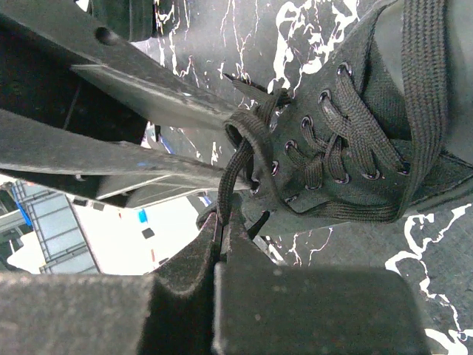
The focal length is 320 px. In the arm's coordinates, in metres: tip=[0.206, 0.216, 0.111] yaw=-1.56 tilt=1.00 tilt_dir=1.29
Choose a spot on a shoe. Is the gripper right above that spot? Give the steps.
Shoe: pixel (412, 132)
Spot straight below the gripper: (291, 188)
Error right in the picture ≈ 0.047 m
Error up in the picture ≈ 0.051 m
Picture right, in the arm's axes = (cos(yaw), sin(yaw)) = (cos(-1.56), sin(-1.56)) = (0.011, -1.000)
Picture up, in the arm's axes = (-sin(yaw), cos(yaw)) = (1.000, 0.011)
Move = error right × picture right + error up × picture up = 0.047 × (0.011, -1.000) + 0.051 × (1.000, 0.011) = (0.052, -0.046) m
New position = tip + move = (0.206, 0.216) + (0.052, -0.046) = (0.258, 0.170) m
Length of the move = √(0.052² + (-0.046)²) = 0.069 m
Lined up (within 0.02 m)? 0.069 ≥ 0.02, so no
